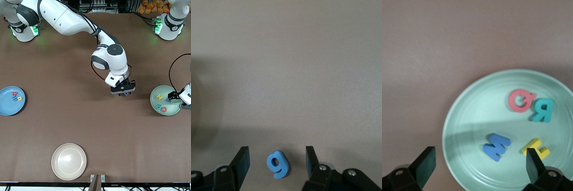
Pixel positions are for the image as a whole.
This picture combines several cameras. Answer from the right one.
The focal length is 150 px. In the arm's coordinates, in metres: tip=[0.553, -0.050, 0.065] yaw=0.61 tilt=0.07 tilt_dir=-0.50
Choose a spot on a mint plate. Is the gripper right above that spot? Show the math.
Mint plate: at (478, 115)
Where the gripper would land: (482, 132)
Gap right in the image ~ -0.006 m
Gap up in the image ~ 0.026 m
Image right, in the arm's axes = (cos(yaw), sin(yaw)) = (cos(0.61), sin(0.61)) = (0.820, 0.573)
Image up, in the arm's axes = (-sin(yaw), cos(yaw)) = (-0.573, 0.820)
Move = gap right * image right + gap up * image up = -0.006 * (0.820, 0.573) + 0.026 * (-0.573, 0.820) = (-0.020, 0.018) m
Goal = tip + move = (0.553, -0.050) + (-0.020, 0.018) = (0.533, -0.032) m
Distance to move = sqrt((-0.020)**2 + 0.018**2) = 0.027 m
Lined up (within 0.02 m)? 0.027 >= 0.02, so no
